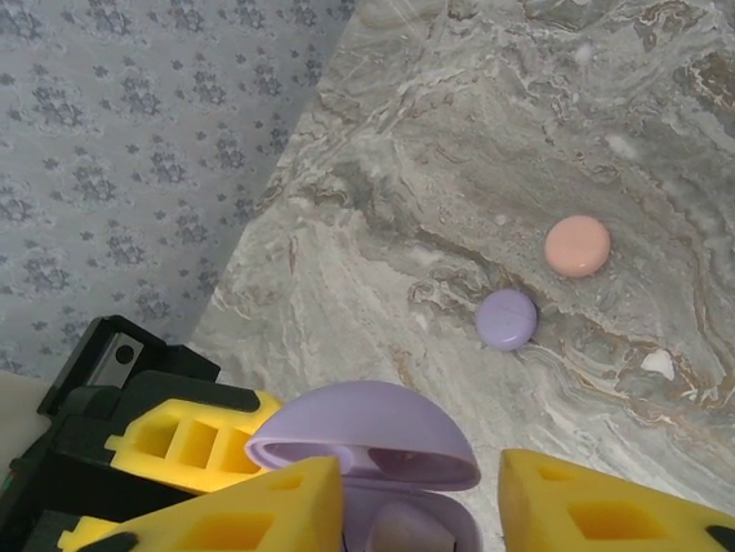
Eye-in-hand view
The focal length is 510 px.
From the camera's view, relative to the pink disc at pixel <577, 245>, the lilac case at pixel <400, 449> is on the left.
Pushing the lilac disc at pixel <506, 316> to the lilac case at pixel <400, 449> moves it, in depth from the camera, closer
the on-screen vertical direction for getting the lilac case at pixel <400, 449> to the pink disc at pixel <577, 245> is up
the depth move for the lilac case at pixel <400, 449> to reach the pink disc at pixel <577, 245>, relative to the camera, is farther
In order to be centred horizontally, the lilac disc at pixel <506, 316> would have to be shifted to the left.
